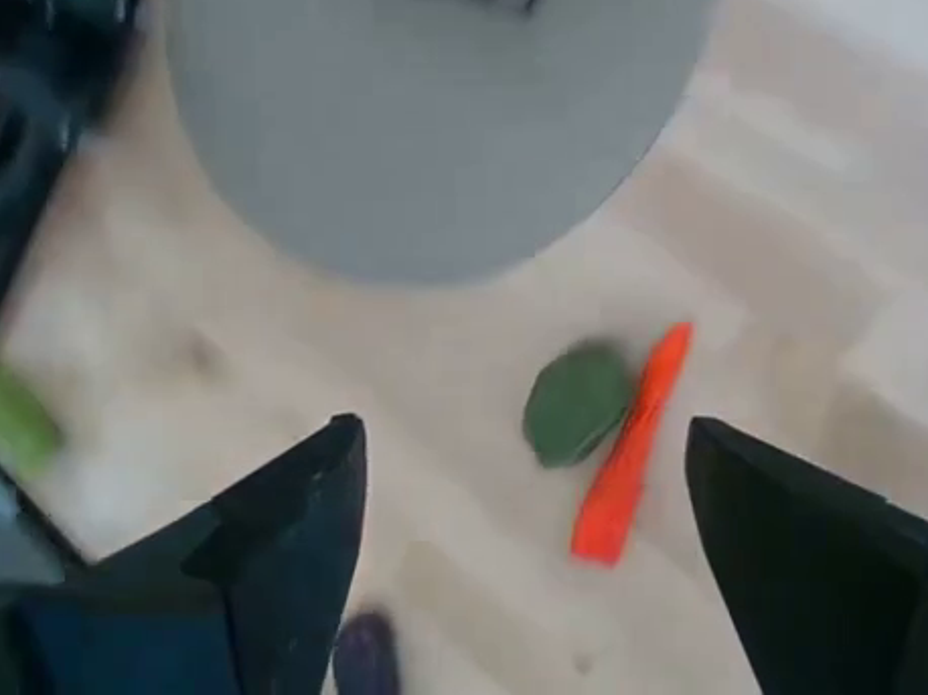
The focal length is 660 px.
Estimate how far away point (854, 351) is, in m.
0.327
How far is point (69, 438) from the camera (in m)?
0.553
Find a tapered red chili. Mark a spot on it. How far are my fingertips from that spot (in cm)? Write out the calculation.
Where the fingertips would meet: at (532, 442), depth ≈ 10.9 cm
Tapered red chili: at (629, 444), depth ≈ 35.2 cm
Ahead = object depth - fingertip depth = 35.2 - 10.9 = 24.3 cm
Right of the fingertips ≈ 7.5 cm
Down from the fingertips ≈ 4.3 cm
Straight-line distance = sqrt(ahead^2 + right^2 + down^2) = sqrt(24.3^2 + 7.5^2 + 4.3^2) = 25.8 cm
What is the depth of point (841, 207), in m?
0.326
